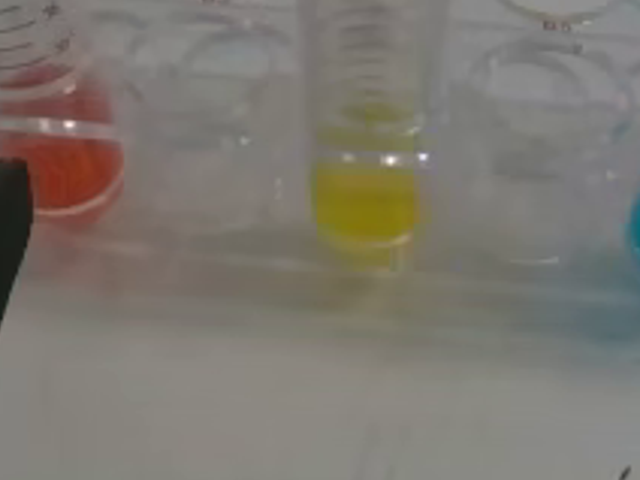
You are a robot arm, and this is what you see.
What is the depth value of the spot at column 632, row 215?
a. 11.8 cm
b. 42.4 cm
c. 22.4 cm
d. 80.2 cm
c. 22.4 cm
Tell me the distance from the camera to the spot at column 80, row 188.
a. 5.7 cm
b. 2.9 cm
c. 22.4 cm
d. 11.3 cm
c. 22.4 cm
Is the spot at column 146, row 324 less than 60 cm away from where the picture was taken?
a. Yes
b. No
a. Yes
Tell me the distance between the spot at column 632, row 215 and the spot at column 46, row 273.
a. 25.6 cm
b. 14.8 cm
b. 14.8 cm
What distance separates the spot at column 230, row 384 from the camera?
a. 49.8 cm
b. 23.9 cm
b. 23.9 cm
